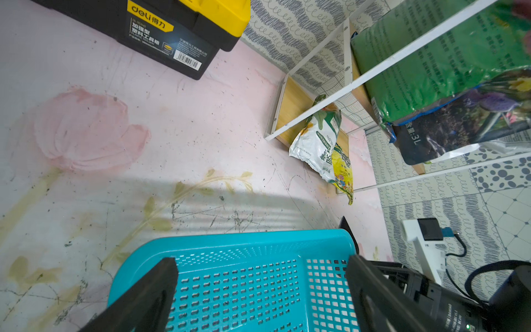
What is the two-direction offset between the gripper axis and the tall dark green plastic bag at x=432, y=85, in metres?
Shift 0.216 metres to the right and 0.062 metres up.
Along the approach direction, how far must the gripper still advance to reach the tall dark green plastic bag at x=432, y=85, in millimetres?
188 millimetres from the fingertips.
